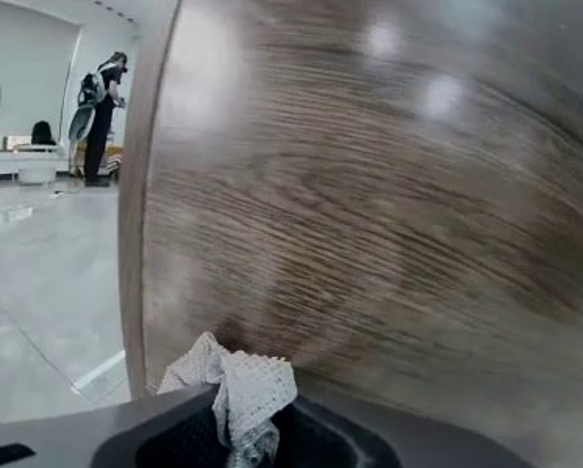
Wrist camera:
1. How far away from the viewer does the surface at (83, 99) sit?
1.85 metres
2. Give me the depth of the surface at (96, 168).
2.22 metres
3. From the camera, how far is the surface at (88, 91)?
1.84 metres
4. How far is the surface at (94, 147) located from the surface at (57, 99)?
1.85 metres
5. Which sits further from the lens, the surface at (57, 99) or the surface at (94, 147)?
the surface at (57, 99)
